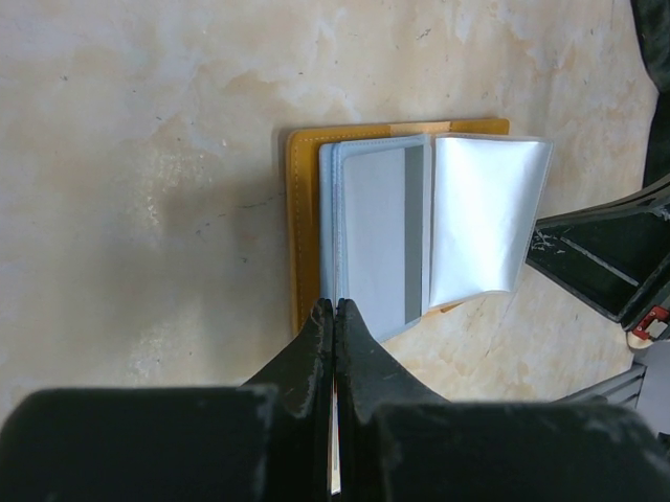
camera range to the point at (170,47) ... 13.3 cm
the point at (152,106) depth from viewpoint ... 13.3 cm
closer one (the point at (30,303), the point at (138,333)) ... the point at (30,303)
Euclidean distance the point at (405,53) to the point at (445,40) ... 3.1 cm
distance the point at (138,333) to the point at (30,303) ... 3.2 cm
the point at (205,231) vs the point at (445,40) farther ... the point at (445,40)
